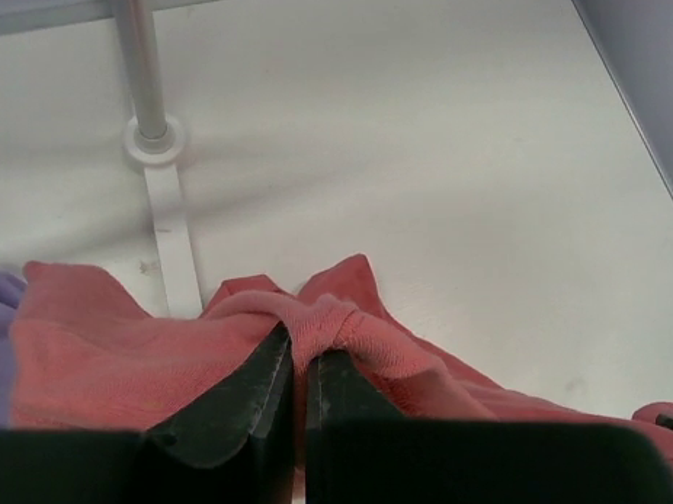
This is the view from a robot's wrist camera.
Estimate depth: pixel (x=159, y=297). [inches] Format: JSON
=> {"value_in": 20.0}
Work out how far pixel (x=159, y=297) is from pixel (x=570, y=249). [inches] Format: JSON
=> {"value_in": 17.8}
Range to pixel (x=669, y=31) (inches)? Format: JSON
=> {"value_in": 27.7}
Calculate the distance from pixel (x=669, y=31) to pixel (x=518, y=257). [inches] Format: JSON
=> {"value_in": 13.9}
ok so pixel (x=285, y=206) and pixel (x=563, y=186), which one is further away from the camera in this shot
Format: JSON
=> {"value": "pixel (x=563, y=186)"}
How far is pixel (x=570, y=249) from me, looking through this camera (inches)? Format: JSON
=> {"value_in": 25.6}
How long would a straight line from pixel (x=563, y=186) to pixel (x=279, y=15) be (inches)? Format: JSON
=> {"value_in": 14.9}
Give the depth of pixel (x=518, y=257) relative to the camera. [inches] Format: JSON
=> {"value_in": 24.7}
